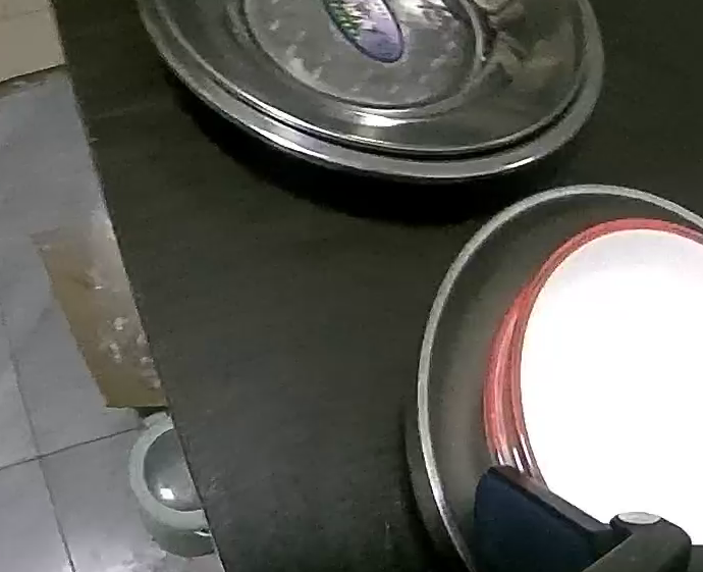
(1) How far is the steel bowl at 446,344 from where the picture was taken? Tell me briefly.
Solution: The depth of the steel bowl at 446,344 is 169 millimeters.
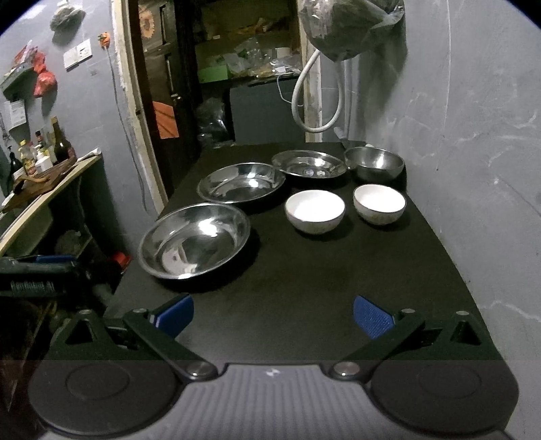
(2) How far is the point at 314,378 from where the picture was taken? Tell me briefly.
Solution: The depth of the point at 314,378 is 51 millimeters.
